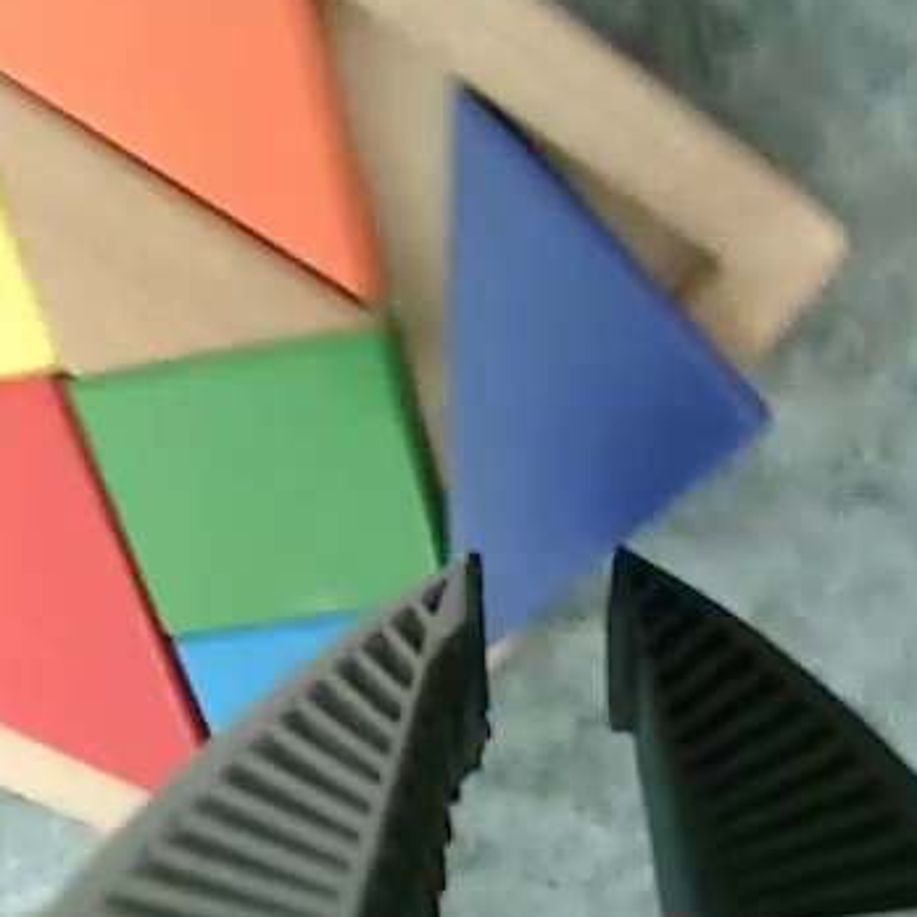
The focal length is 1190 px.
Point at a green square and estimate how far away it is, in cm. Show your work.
Location: (262, 467)
Edge pixels: (117, 513), (425, 457)
Size in the image = sqrt((425 - 117)^2 + (513 - 457)^2) = 313 px
Real size ≈ 3.6 cm
Depth = focal length * real size / size in the image = 1190 * 3.6 / 313 = 13.7 cm
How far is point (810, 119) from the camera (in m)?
0.128
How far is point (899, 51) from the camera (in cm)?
12.5
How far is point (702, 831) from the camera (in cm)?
8.9
